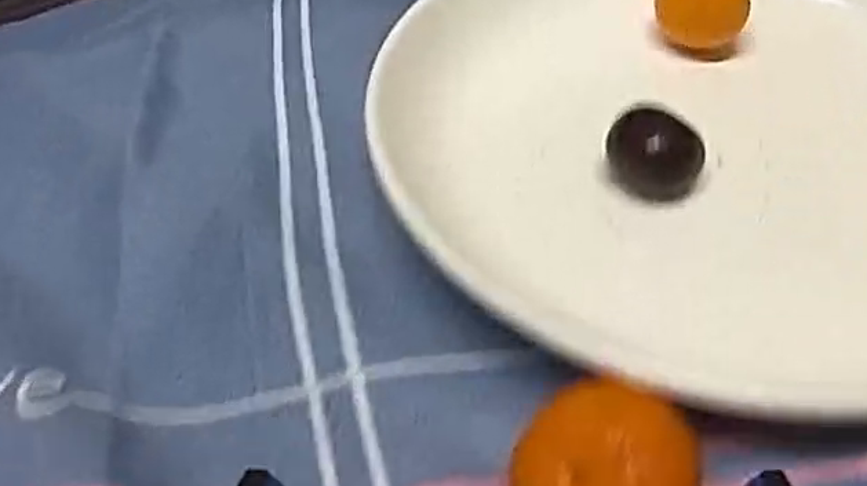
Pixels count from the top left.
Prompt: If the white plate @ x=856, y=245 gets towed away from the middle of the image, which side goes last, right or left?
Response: left

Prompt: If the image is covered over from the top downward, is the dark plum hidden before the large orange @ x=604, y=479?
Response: yes

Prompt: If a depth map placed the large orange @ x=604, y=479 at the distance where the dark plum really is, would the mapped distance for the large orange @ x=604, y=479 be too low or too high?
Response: too high

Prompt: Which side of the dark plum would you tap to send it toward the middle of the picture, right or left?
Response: right

